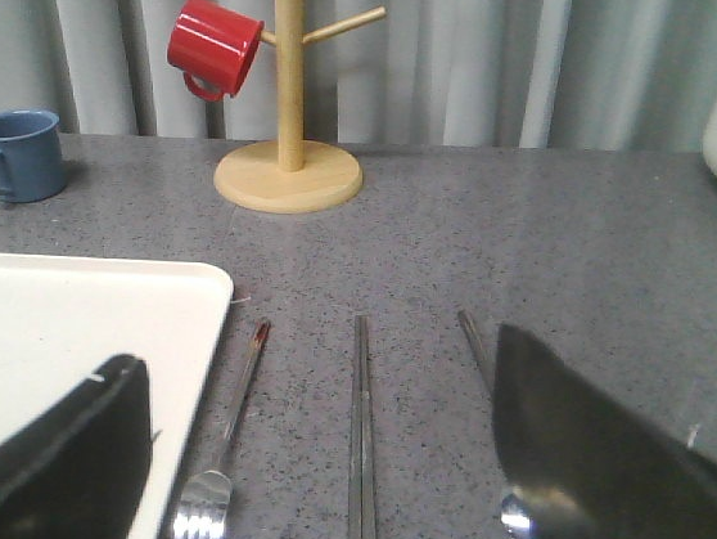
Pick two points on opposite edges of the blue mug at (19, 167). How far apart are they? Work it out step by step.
Real span ≈ 9.0 cm
Edges: (13, 110), (23, 201)
Apparent span = √((23 − 13)² + (201 − 110)²) = 92 px
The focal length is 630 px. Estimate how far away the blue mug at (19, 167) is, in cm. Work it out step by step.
Distance from the camera = focal length × real span ÷ apparent span = 630 × 9.0 ÷ 92 = 61.6 cm
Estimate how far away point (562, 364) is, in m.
0.103
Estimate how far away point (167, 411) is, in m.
0.371
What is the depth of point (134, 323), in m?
0.438
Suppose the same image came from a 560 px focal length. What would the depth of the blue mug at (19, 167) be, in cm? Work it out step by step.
Distance from the camera = focal length × real span ÷ apparent span = 560 × 9.0 ÷ 92 = 54.8 cm
